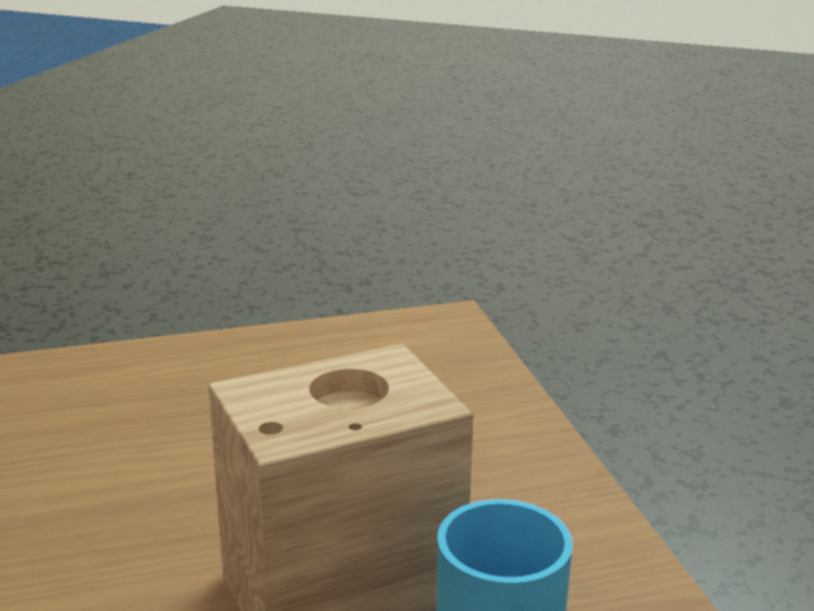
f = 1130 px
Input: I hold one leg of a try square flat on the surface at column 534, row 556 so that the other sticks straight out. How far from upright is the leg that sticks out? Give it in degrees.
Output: 90
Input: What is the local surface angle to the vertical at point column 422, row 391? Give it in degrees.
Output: 90
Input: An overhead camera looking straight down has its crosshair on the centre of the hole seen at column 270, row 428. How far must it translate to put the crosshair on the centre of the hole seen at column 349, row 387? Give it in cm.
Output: 3.3
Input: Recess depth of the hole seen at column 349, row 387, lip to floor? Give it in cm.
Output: 0.8
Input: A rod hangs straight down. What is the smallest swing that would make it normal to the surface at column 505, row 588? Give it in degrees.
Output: 88
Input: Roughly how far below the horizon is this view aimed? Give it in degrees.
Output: 25
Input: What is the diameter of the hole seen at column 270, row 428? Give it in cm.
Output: 0.7
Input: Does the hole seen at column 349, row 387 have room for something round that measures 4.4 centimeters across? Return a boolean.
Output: False
